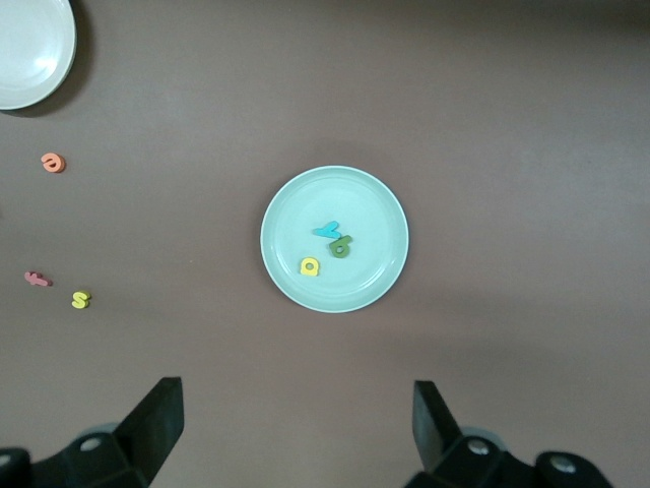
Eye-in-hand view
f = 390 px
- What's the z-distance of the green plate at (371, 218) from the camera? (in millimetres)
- Roughly 538 mm
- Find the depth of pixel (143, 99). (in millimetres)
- Roughly 524 mm
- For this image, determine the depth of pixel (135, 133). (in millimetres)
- Roughly 531 mm
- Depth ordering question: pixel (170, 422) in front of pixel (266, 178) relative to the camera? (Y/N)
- Y
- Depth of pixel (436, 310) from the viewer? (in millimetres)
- Roughly 563 mm
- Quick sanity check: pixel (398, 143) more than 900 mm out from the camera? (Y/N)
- N
